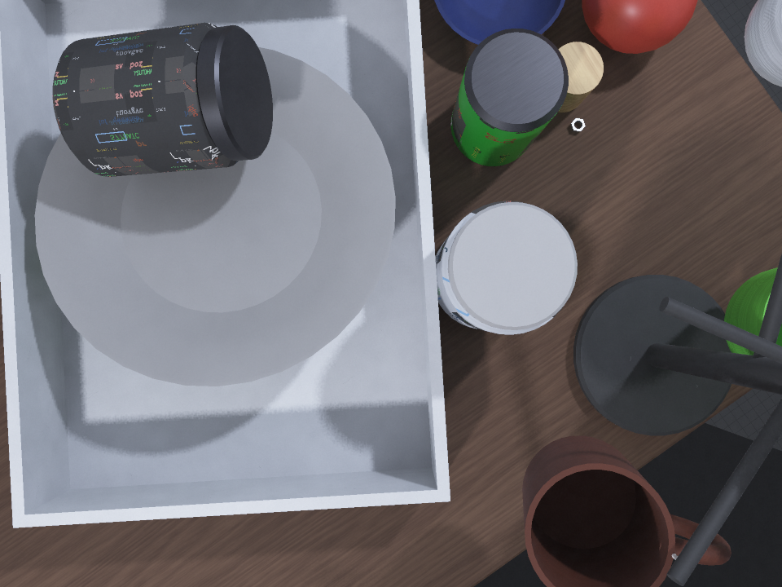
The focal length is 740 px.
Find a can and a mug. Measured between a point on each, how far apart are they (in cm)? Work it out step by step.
Can: pixel (507, 95), depth ≈ 46.6 cm
Mug: pixel (600, 519), depth ≈ 44.9 cm
Offset across the image ≈ 26.6 cm
Depth offset = 46.6 − 44.9 = 1.7 cm
Straight-line distance = √(offset across the image² + depth offset²) = √(26.6² + 1.7²) = 26.7 cm
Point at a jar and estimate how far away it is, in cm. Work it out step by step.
Pixel: (164, 99)
Edges: (55, 114), (270, 88)
Apparent size = √((270 − 55)² + (114 − 88)²) = 217 px
Physical size ≈ 13.4 cm
Distance = focal length × physical size / apparent size = 740 × 13.4 / 217 = 45.7 cm
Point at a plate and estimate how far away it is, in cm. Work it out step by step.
Pixel: (226, 243)
Edges: (56, 302), (387, 158)
Apparent size = √((387 − 56)² + (302 − 158)²) = 361 px
Physical size ≈ 24.6 cm
Distance = focal length × physical size / apparent size = 740 × 24.6 / 361 = 50.4 cm
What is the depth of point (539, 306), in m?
0.436
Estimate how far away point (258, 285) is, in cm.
52.2
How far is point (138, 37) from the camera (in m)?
0.453
